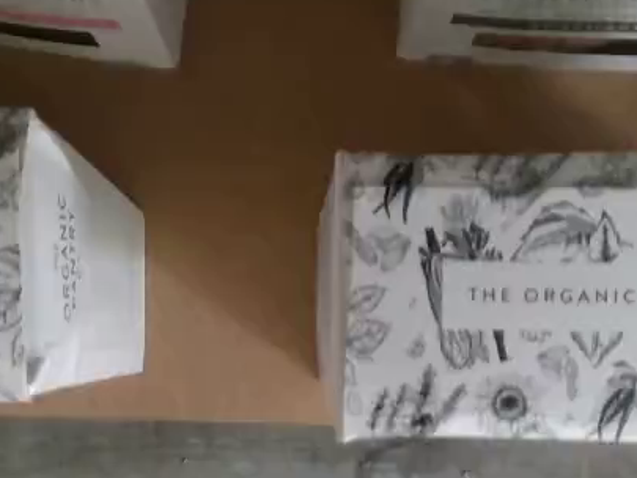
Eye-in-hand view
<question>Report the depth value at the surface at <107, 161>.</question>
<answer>The depth is 38.8 cm.</answer>
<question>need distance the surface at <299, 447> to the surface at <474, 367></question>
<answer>Roughly 26.5 cm.</answer>
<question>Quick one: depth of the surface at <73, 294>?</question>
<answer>22.5 cm from the camera.</answer>
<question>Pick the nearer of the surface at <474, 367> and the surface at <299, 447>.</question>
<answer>Closer: the surface at <474, 367></answer>
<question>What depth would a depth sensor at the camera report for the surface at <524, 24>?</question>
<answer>Depth: 34.5 cm.</answer>
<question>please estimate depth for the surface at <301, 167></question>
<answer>Depth: 39.2 cm.</answer>
